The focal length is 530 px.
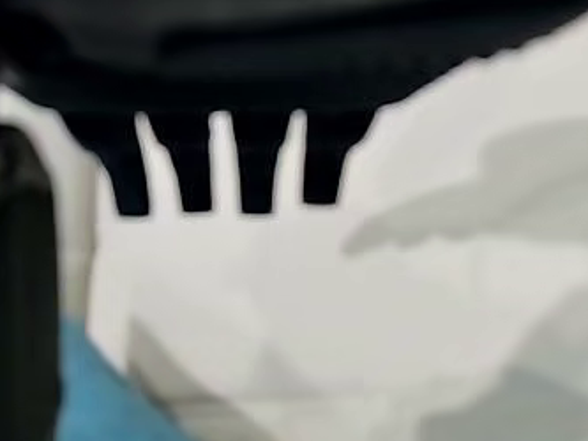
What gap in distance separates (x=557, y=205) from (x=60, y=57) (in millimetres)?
262

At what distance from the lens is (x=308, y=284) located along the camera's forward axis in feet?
1.150

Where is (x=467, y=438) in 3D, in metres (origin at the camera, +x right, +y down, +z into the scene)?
(0.083, 0.106, 0.270)

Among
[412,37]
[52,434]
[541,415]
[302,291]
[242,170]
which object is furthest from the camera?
[302,291]

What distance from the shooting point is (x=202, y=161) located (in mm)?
133

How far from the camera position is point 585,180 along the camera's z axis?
26.5 cm

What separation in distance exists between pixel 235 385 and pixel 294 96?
0.319m

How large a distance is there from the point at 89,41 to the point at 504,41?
1.92 inches

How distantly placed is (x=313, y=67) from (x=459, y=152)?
26.2cm

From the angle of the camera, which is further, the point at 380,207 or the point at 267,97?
the point at 380,207

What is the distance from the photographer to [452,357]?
287mm

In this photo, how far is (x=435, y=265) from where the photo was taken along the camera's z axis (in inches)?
12.06

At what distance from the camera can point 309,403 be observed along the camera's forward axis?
0.325 m

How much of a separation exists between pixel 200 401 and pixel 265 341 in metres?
0.071

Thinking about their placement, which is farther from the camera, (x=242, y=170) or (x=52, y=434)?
(x=242, y=170)

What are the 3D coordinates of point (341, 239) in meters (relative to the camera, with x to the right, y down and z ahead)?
(0.030, 0.012, 0.344)

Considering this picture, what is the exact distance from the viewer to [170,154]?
0.129 m

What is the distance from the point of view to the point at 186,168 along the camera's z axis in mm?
134

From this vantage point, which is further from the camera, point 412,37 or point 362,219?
point 362,219

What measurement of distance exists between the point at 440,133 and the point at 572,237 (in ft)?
0.308

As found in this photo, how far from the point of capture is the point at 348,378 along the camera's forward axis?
316mm

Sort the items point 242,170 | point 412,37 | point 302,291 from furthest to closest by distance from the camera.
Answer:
point 302,291 → point 242,170 → point 412,37

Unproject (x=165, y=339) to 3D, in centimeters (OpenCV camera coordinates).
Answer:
(-10.5, 9.7, 42.6)
